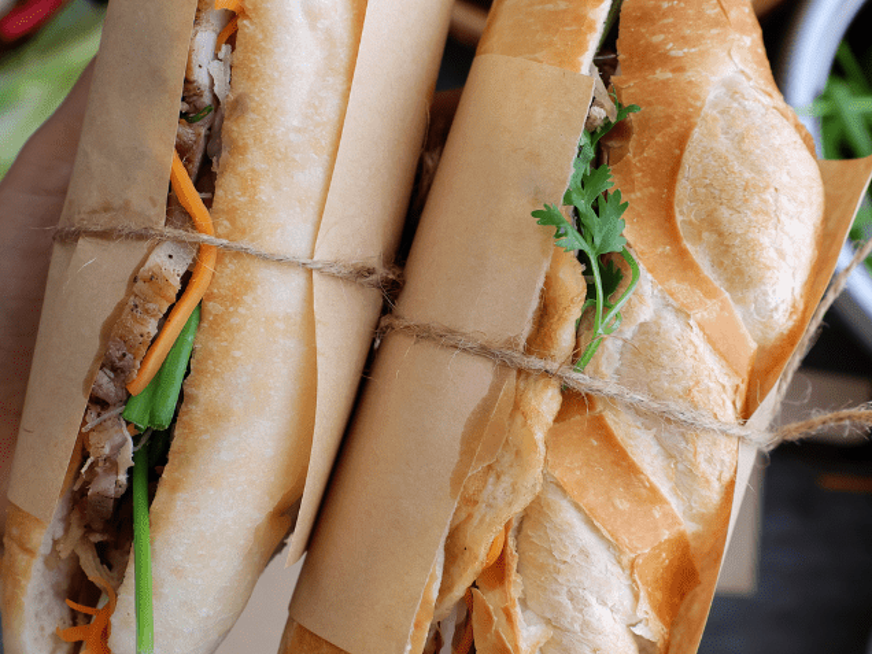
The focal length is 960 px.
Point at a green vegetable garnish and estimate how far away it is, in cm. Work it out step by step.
Position in the image: (152, 418)
Edges: (136, 651), (196, 306)
Apparent size = sqrt((196 - 136)^2 + (651 - 306)^2) = 350 px
Actual size: about 8.0 cm
Distance from the camera = focal length * actual size / apparent size = 960 * 8.0 / 350 = 21.9 cm
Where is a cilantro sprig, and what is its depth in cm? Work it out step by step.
Position in the image: (597, 233)
Edges: (588, 132), (588, 362)
Apparent size = 362 - 132 = 230 px
Actual size: about 5.0 cm
Distance from the camera = focal length * actual size / apparent size = 960 * 5.0 / 230 = 20.9 cm
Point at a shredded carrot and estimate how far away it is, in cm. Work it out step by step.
Position in the image: (192, 284)
Edges: (140, 391), (195, 185)
Apparent size = sqrt((195 - 140)^2 + (391 - 185)^2) = 213 px
Actual size: about 4.8 cm
Distance from the camera = focal length * actual size / apparent size = 960 * 4.8 / 213 = 21.6 cm
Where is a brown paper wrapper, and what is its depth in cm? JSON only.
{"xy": [477, 391], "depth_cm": 21.2}
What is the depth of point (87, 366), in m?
0.22
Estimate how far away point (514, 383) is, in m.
0.21
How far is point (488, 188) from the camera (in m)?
0.22
